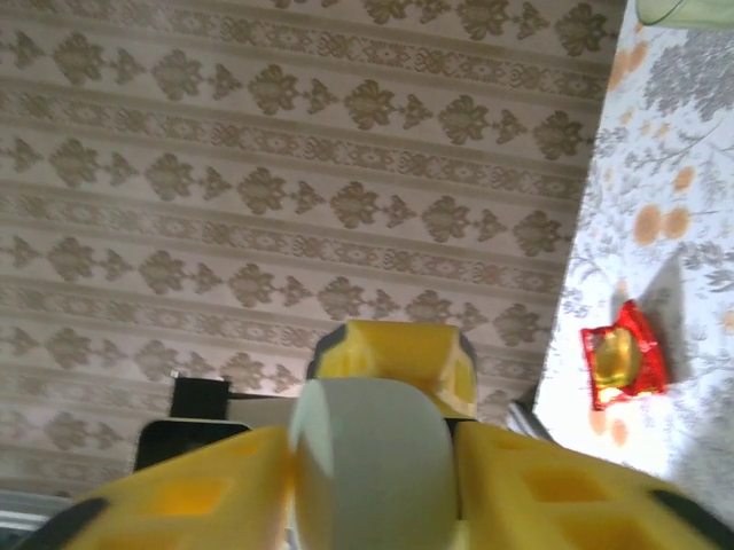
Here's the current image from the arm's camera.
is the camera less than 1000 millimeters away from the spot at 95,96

Yes.

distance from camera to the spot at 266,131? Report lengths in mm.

Around 637 millimeters.

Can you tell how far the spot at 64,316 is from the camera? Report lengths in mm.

Around 691 millimeters.

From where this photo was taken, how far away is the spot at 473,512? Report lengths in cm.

Around 7.9 centimeters.

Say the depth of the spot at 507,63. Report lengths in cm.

Around 62.0 centimeters.

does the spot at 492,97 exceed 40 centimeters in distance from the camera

Yes.

